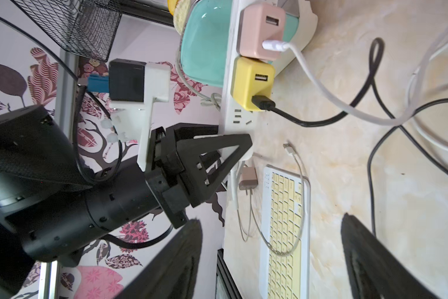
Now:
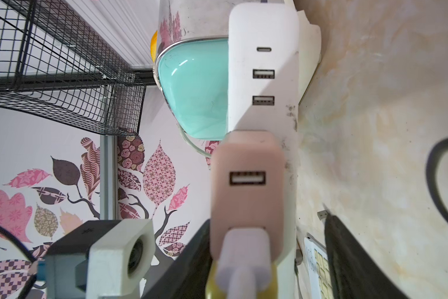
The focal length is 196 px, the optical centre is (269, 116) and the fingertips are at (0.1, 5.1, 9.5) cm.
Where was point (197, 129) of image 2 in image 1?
[192, 69]
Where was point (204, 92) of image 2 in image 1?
[216, 39]
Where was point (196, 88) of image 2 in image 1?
[213, 33]
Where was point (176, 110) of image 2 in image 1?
[190, 47]
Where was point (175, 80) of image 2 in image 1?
[202, 22]
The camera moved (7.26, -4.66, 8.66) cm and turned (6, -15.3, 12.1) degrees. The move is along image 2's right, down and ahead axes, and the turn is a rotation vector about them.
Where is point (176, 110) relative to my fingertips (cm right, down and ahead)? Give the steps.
In image 1: (190, 47)
Lens distortion: small
Corrected for the turn = (190, 47) rotated by (-6, 15.3, -12.1) degrees = (238, 84)
Disparity in x = 238 − 176 = 62 px
Pixels from centre = 238 − 269 = -31 px
Depth = (focal length × move right − pixels from centre × move ahead) / disparity = (196 × 7.26 − (-31) × 8.66) / 62 = (1422.96 − (-268.46)) / 62 = 1691.42 / 62 = 27.3 cm
Right of the camera = (x − centre x) × depth / focal length = (176 − 269) × 27.3 / 196 = -13.0 cm
Down from the camera = (y − centre y) × depth / focal length = (110 − 116) × 27.3 / 196 = -0.8 cm
Offset = (right, down, depth) − fingertips = (-13.0, -0.8, 27.3) − (0.1, 5.1, 9.5) = (-13.1, -5.9, 17.8) cm
Would closing now pinch that exact spot? no
